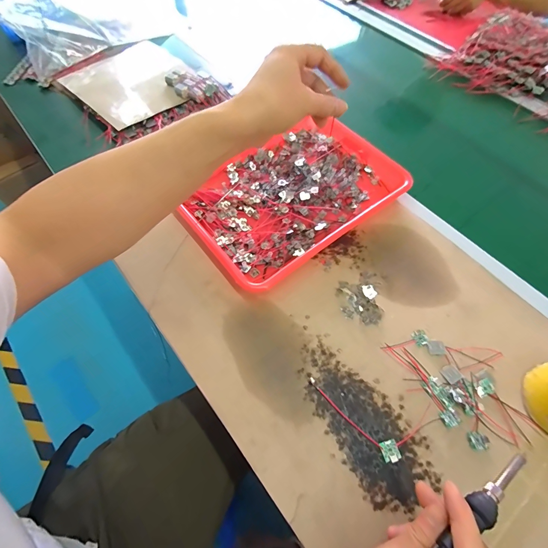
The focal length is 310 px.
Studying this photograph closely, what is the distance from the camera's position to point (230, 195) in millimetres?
480

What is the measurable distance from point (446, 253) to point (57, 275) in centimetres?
50.2

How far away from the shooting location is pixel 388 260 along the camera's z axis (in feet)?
1.483

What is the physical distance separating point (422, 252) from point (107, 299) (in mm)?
1077

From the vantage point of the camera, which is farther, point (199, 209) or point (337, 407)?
point (199, 209)

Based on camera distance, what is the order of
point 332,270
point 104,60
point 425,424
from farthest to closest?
point 104,60 > point 332,270 > point 425,424

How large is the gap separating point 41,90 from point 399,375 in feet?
2.780

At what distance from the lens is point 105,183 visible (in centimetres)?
29.3

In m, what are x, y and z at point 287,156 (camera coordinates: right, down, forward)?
(0.024, -0.206, 0.541)

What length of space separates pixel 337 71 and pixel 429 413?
1.315ft

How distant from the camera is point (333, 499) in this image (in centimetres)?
30.9

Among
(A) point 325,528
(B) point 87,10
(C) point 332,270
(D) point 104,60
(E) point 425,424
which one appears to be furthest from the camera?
(B) point 87,10

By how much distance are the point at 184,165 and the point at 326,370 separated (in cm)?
28.0

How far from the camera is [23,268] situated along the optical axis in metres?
0.280

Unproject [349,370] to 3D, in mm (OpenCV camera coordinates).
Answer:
(90, 117, 373)

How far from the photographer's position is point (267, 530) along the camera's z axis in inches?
34.51

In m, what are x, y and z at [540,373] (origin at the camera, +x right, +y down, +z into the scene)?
(0.302, 0.113, 0.351)

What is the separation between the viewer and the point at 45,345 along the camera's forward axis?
1.107 meters

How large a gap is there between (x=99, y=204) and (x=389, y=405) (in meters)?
0.374

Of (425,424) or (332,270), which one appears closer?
(425,424)

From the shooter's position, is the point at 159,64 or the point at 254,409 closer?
the point at 254,409

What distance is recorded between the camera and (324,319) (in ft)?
1.322

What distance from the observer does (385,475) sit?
0.323 metres
